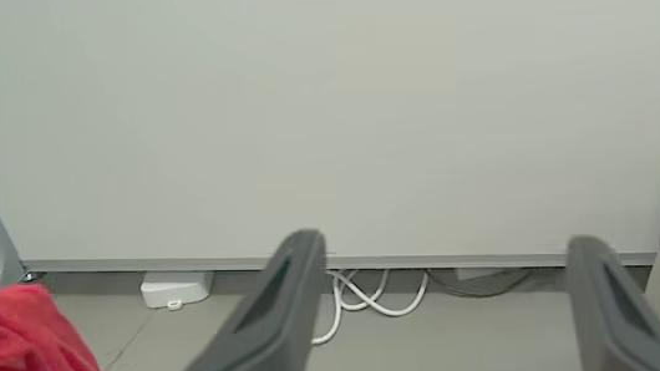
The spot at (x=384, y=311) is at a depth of 84.5 centimetres.
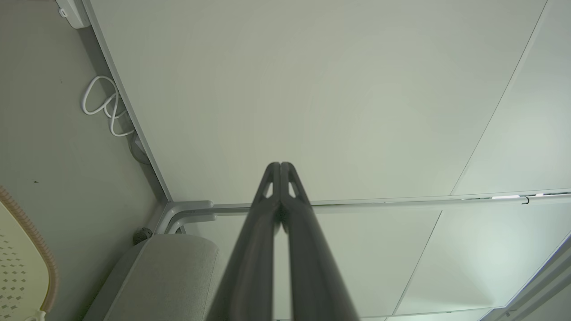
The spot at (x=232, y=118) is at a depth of 69.5 centimetres.
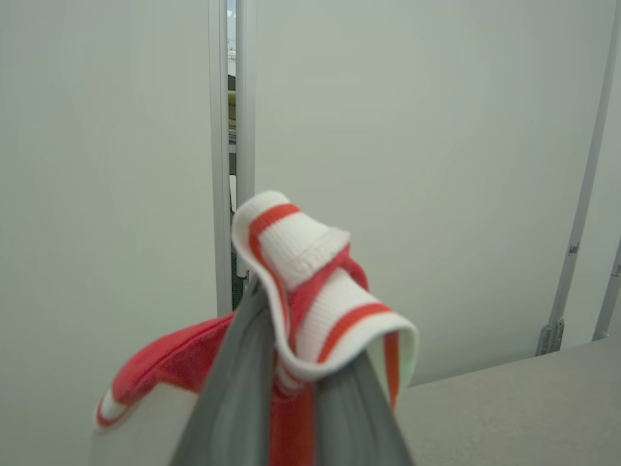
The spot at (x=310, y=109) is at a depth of 59.1 centimetres.
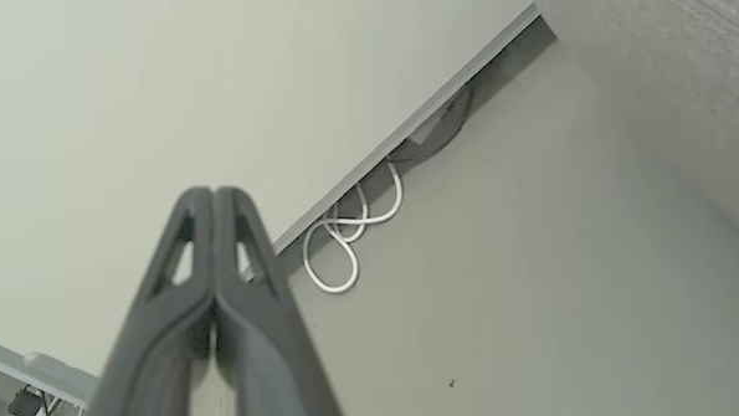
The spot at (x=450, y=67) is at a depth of 79.8 centimetres.
